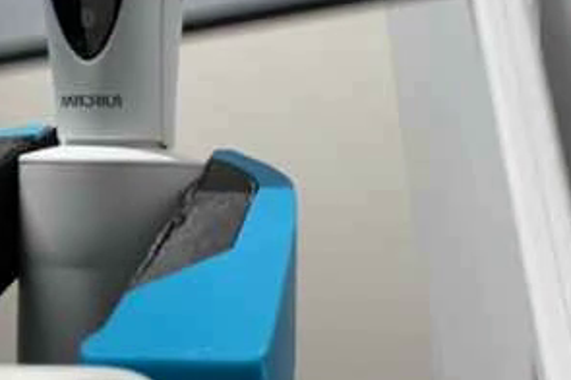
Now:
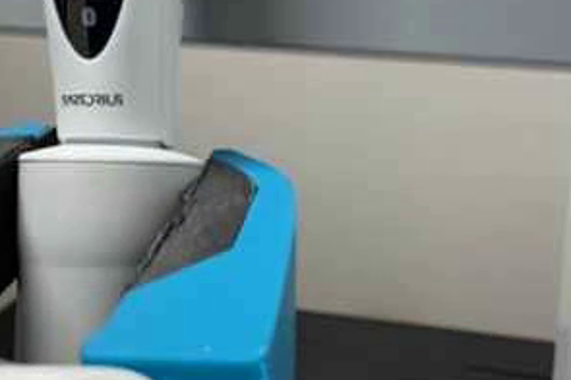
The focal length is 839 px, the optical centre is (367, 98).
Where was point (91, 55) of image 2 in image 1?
moved
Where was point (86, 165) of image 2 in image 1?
moved
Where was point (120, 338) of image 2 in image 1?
on the gripper
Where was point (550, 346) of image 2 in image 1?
out of view
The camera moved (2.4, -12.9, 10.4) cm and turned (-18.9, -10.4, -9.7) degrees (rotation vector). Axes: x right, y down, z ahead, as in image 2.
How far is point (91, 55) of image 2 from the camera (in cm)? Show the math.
Match in image 1: it moved, so can't triangulate
Depth ≈ 12.6 cm
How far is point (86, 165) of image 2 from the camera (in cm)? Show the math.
Match in image 1: it moved, so can't triangulate
Depth ≈ 12.0 cm
